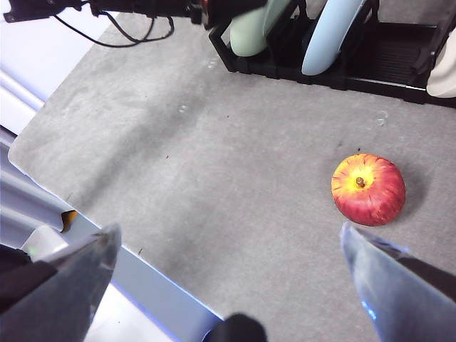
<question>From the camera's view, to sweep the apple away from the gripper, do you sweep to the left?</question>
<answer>no</answer>
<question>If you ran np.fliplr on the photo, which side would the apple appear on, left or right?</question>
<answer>left</answer>
